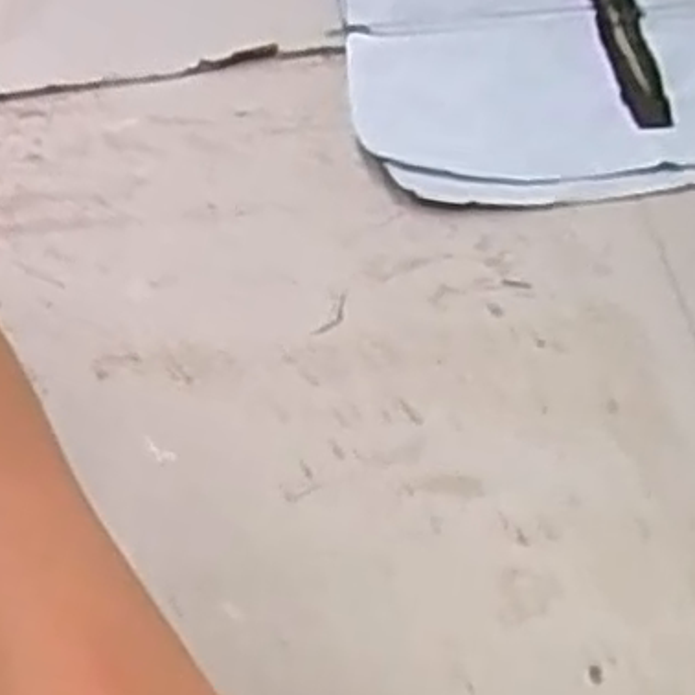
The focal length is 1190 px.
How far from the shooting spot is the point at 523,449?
0.996 feet

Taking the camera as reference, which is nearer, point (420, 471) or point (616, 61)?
point (420, 471)

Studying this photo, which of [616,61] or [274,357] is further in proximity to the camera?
[616,61]

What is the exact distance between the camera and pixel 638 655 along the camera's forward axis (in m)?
0.265

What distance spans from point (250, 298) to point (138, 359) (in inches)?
1.53

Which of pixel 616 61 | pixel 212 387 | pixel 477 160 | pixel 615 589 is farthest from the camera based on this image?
pixel 616 61

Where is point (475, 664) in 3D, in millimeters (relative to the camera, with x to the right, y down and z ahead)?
(27, 67, 263)

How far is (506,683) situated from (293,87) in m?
0.234

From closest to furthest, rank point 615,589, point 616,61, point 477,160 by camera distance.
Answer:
point 615,589
point 477,160
point 616,61

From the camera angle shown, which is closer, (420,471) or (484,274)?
(420,471)

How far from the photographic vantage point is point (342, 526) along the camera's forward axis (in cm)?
28.8

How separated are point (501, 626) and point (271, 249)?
0.453 feet

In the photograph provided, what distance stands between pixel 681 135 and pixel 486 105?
64 mm

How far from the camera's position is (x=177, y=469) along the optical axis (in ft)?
0.996

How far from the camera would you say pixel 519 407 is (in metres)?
0.314

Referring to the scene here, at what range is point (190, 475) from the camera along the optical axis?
0.302m

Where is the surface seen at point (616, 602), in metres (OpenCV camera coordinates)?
(0.059, 0.056, 0.274)

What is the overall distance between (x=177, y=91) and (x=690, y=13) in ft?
0.606

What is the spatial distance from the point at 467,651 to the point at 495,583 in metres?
0.019

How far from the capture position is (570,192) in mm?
371

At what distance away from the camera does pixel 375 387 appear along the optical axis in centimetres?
31.8

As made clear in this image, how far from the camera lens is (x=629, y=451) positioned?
0.305m

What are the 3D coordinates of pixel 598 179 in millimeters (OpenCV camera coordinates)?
(76, -52, 371)
